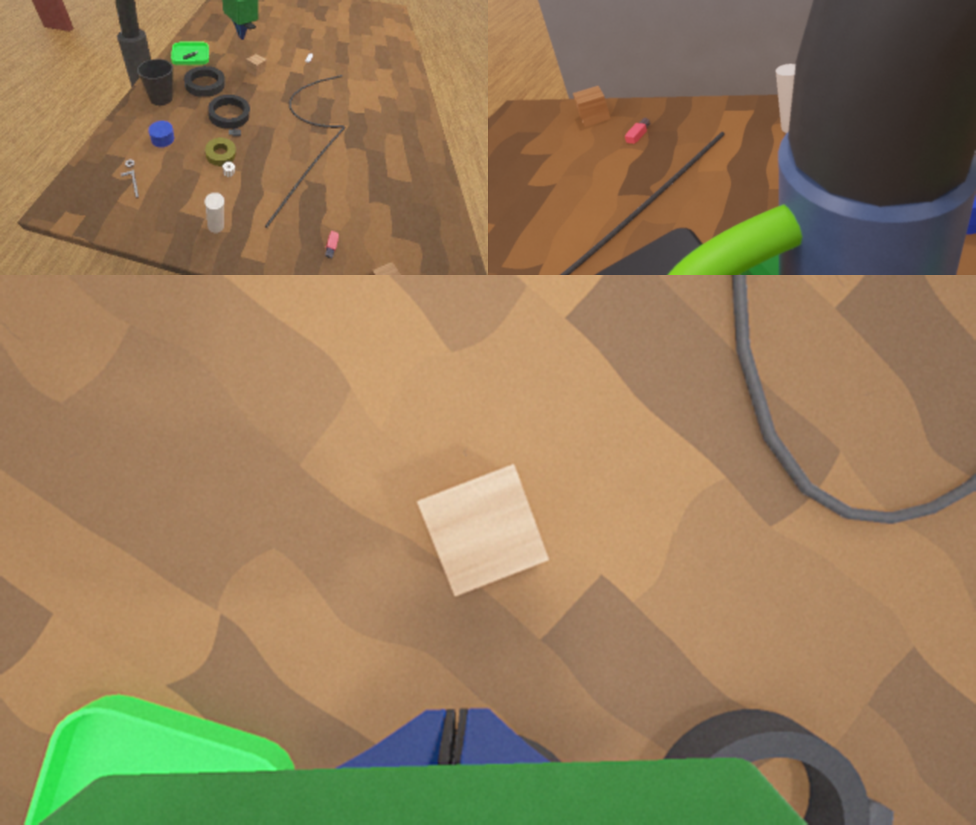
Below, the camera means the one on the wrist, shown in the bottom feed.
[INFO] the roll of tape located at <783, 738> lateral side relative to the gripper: Right
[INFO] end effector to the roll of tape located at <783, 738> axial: 3.6 inches
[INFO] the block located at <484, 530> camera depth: 7.5 inches
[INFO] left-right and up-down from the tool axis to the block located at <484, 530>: Right 0.3 inches, up 1.6 inches
